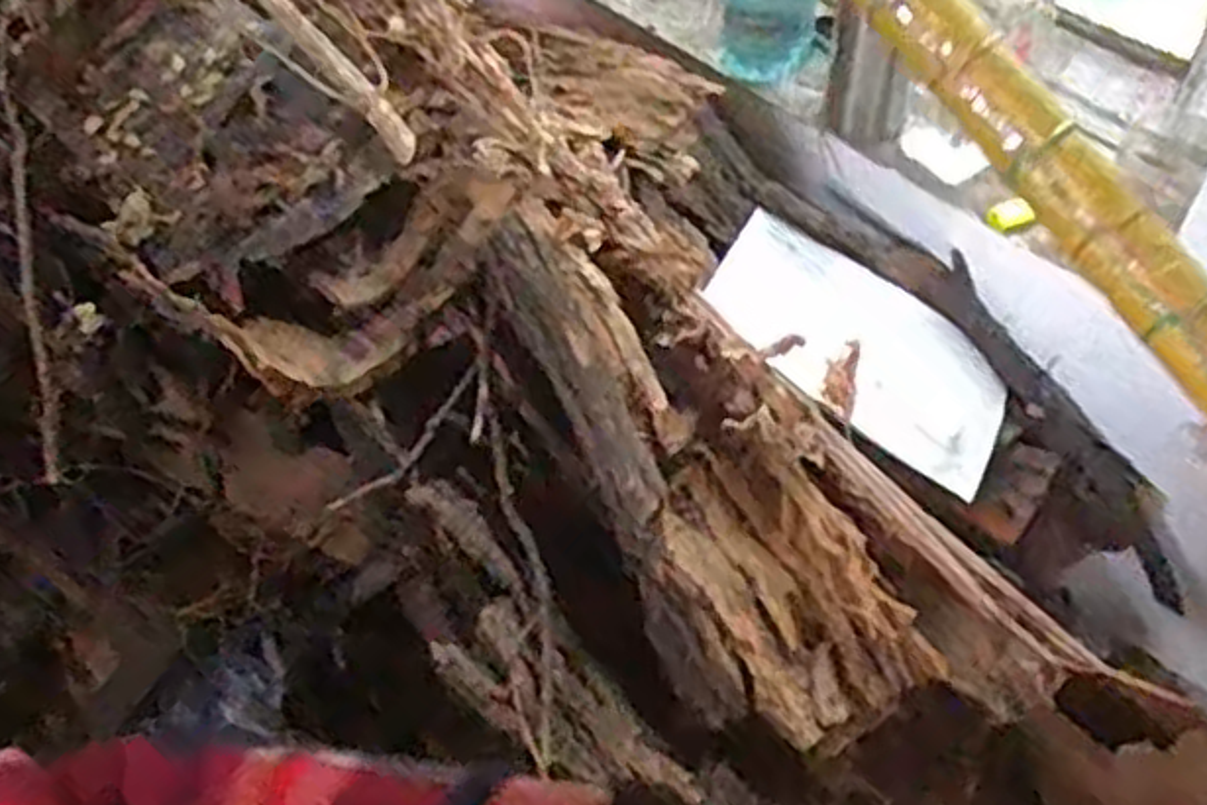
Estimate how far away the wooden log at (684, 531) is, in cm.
77.9
